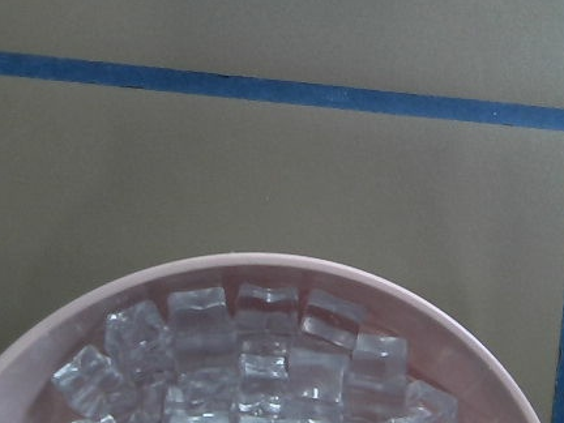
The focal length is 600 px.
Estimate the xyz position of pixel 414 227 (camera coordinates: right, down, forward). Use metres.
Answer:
(0.061, 0.008, 0.276)

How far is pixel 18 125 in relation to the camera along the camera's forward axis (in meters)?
0.270

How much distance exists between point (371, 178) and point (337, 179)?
16 millimetres

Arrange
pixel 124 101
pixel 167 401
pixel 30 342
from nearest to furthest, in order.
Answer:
pixel 30 342
pixel 167 401
pixel 124 101

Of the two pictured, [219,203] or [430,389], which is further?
[219,203]

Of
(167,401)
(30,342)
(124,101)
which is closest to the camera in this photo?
(30,342)

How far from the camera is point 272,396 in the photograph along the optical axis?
0.226m

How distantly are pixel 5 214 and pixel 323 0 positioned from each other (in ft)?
0.555

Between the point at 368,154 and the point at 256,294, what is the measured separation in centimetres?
8.8

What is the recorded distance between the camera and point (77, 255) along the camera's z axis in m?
0.272

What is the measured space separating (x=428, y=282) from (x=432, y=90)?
0.088m

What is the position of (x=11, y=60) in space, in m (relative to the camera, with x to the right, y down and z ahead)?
(-0.117, -0.065, 0.269)

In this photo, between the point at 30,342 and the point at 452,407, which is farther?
the point at 452,407

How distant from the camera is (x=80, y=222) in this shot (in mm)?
272

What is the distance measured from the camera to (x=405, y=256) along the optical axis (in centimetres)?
27.6

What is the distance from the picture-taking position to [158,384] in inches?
8.91

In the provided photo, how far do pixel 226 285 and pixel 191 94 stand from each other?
0.310ft

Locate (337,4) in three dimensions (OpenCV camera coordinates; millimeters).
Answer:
(25, -93, 272)

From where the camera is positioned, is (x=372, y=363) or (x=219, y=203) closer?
(x=372, y=363)

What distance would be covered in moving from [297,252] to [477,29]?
0.431ft

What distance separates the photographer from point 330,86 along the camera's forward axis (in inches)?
10.75

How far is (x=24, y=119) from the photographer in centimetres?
27.0

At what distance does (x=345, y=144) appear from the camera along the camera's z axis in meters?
0.274
